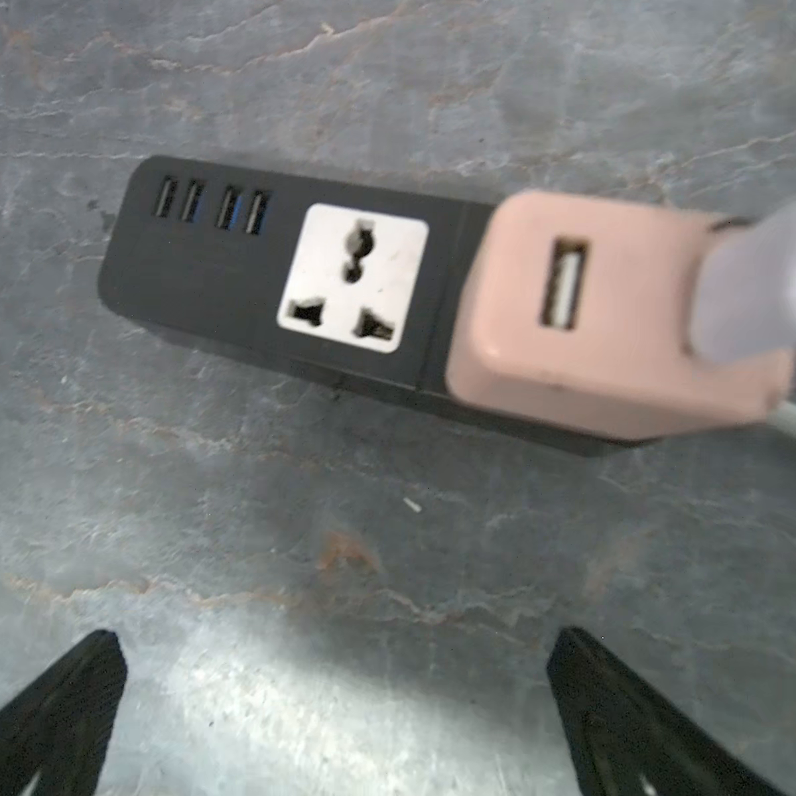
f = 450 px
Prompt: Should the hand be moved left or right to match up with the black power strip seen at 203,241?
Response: left

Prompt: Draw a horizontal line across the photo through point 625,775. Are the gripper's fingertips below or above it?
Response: above

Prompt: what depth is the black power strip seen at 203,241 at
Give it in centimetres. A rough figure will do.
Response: 13

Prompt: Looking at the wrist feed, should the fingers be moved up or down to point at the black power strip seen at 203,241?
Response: up

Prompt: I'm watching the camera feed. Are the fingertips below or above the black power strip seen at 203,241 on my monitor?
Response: below

